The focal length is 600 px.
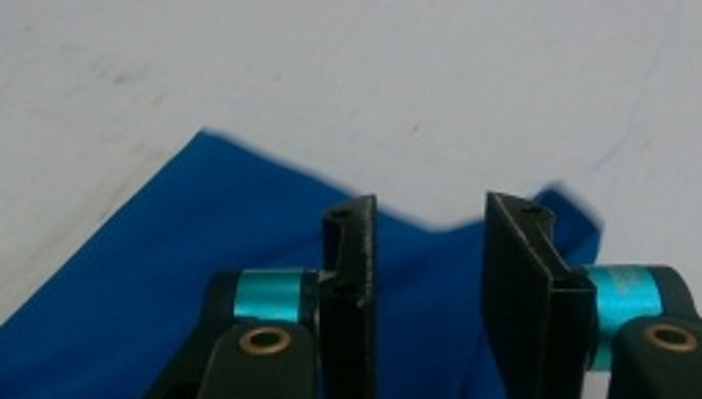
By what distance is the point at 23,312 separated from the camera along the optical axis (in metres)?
0.213

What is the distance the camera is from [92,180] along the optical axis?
0.842 ft

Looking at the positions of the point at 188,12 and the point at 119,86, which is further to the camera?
the point at 188,12

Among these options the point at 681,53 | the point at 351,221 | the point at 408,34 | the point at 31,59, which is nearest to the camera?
the point at 351,221

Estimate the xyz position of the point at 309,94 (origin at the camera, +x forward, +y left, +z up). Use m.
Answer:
(0.268, 0.018, 0.045)

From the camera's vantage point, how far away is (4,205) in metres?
0.257

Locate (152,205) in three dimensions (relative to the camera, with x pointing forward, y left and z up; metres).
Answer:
(0.237, 0.077, -0.003)

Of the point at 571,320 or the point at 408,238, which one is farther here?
the point at 408,238

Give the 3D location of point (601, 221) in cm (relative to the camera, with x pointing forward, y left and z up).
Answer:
(19.6, -8.4, -0.7)

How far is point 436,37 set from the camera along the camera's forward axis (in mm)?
279

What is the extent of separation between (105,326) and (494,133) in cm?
15.6

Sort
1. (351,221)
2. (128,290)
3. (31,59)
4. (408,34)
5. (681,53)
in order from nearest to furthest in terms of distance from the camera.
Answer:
(351,221), (128,290), (681,53), (408,34), (31,59)

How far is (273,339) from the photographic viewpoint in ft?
0.247

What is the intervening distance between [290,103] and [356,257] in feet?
0.601

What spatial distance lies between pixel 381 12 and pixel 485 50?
62mm

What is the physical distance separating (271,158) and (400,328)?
96 mm

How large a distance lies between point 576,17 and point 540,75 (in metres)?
0.043

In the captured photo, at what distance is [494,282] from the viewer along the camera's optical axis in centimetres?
10.8

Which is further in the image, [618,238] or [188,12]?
[188,12]

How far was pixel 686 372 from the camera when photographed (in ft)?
0.202

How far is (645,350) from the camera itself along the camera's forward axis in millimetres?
66

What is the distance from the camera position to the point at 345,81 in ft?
0.886

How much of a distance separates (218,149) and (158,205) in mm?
35
